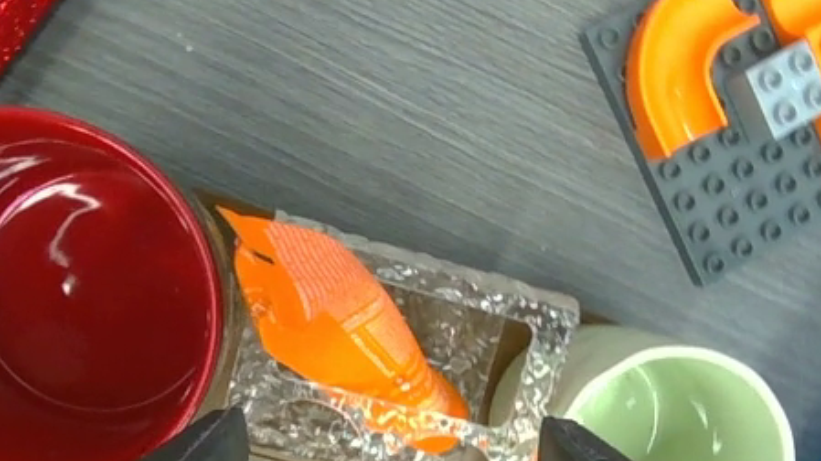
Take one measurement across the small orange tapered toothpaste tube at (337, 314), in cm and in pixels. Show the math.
True span: about 3.8 cm
Opposite edges: (275, 359), (381, 284)
Apparent span = sqrt((381 - 275)^2 + (359 - 284)^2) = 130 px
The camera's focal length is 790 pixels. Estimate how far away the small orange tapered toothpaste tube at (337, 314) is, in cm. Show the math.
Depth = focal length * true span / apparent span = 790 * 3.8 / 130 = 23.1 cm
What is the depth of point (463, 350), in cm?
25.4
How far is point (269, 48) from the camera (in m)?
0.332
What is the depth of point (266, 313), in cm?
21.5
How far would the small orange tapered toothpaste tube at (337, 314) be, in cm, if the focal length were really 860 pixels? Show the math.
Depth = focal length * true span / apparent span = 860 * 3.8 / 130 = 25.1 cm
